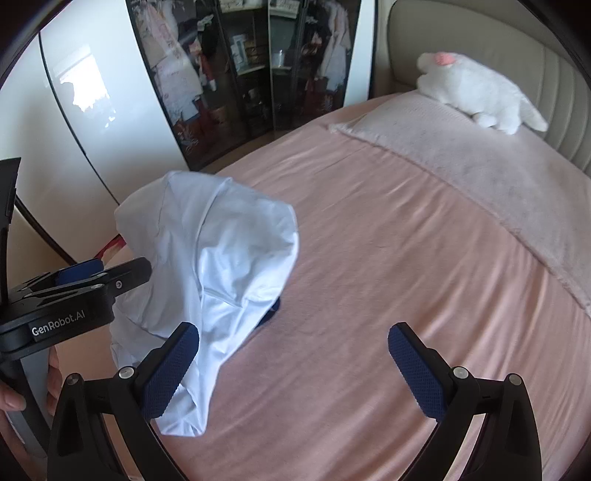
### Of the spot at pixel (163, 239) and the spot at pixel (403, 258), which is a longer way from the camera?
spot at pixel (403, 258)

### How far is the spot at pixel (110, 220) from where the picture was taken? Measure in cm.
86.9

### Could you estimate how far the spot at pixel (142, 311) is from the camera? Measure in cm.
16.3

